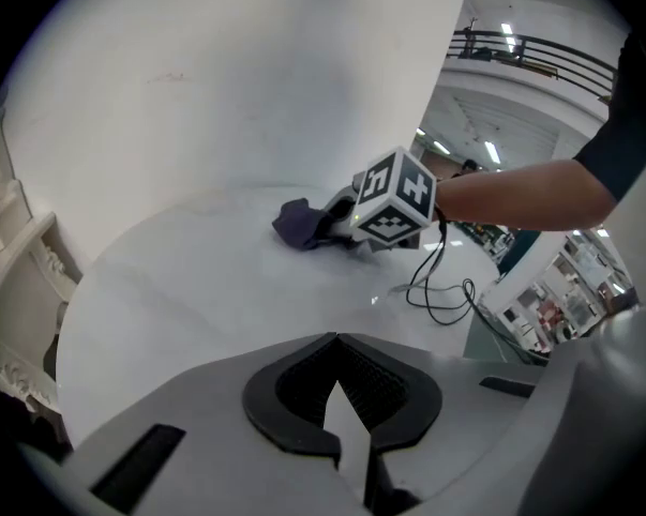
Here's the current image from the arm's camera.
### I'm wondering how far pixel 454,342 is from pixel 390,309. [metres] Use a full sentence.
The vector from pixel 390,309 to pixel 454,342 has a length of 0.128m.

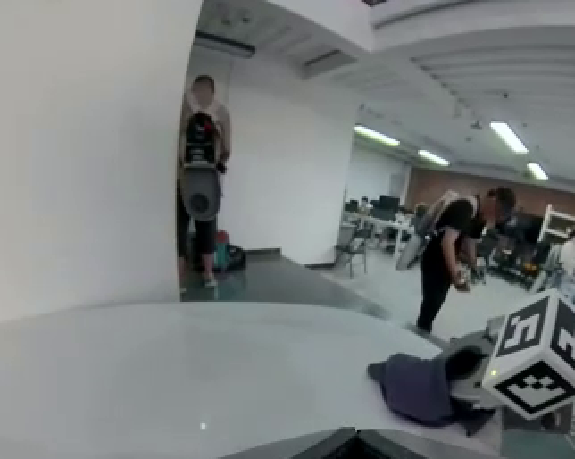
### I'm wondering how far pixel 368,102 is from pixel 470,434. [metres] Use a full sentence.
The vector from pixel 470,434 to pixel 368,102 has a length of 4.773m.

